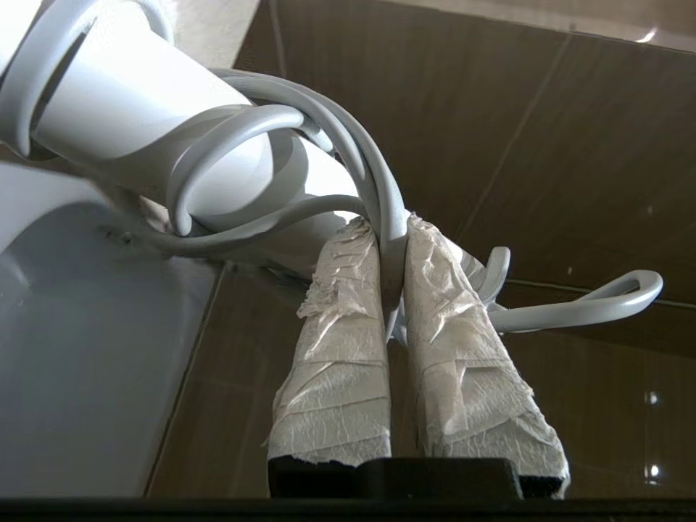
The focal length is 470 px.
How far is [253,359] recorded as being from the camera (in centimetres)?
109.9

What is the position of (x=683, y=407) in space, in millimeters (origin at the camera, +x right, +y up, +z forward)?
(794, -346, 1097)

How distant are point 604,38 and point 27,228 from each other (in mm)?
641

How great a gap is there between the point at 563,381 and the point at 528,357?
99 mm

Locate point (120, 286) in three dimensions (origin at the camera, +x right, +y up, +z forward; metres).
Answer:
(-0.391, -0.044, 0.804)

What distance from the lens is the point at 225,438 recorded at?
102.5cm

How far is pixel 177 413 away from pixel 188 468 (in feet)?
0.40

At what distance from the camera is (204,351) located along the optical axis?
110.9 cm

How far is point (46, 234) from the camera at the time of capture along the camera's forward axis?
1.915ft

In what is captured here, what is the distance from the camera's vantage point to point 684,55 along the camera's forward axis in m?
0.43

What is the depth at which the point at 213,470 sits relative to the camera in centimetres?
99.2

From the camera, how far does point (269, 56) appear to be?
0.55 metres

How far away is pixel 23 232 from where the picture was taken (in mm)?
534

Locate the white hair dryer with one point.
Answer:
[122, 109]
